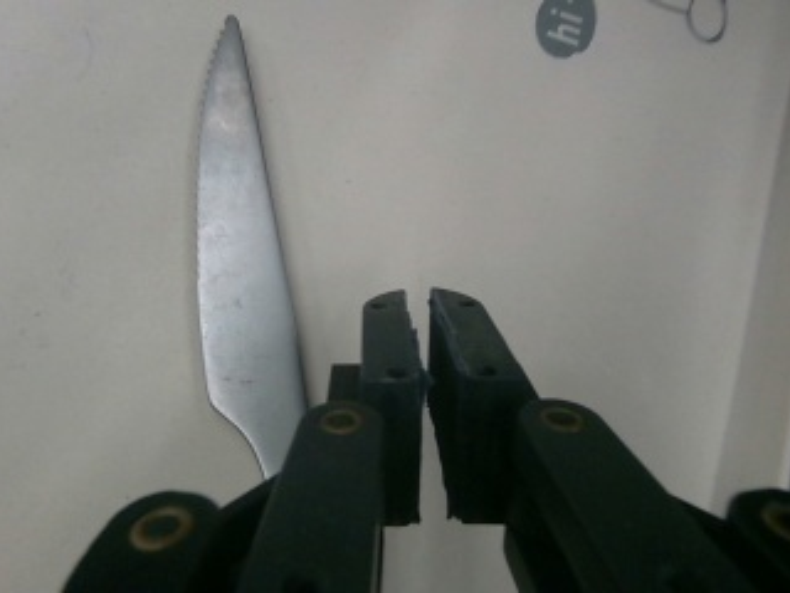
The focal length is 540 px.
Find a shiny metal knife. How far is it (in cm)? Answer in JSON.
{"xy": [250, 344], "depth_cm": 12.4}
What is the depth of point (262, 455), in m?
0.119
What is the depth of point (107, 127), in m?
0.131
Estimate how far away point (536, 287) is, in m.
0.141
